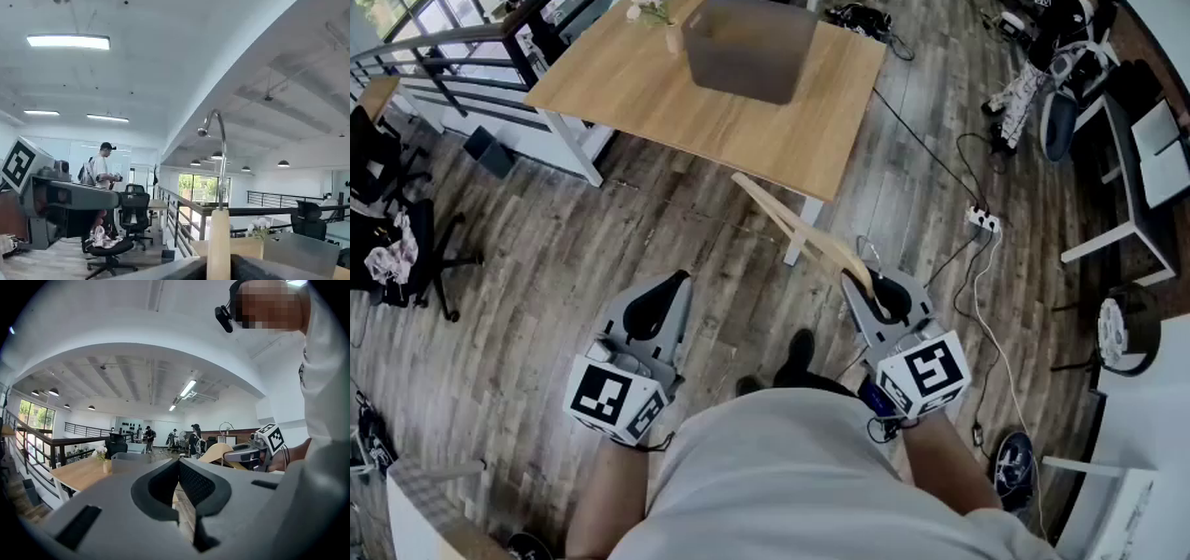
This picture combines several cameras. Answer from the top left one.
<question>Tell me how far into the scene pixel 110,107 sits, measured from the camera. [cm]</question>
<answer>581.5 centimetres</answer>
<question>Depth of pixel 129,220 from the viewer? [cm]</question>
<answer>254.8 centimetres</answer>
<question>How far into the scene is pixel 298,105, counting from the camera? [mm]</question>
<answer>3827 millimetres</answer>
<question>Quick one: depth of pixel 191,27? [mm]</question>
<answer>2562 millimetres</answer>
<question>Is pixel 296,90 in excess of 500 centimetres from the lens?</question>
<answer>No</answer>
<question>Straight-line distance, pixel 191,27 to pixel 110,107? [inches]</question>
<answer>161.5 inches</answer>
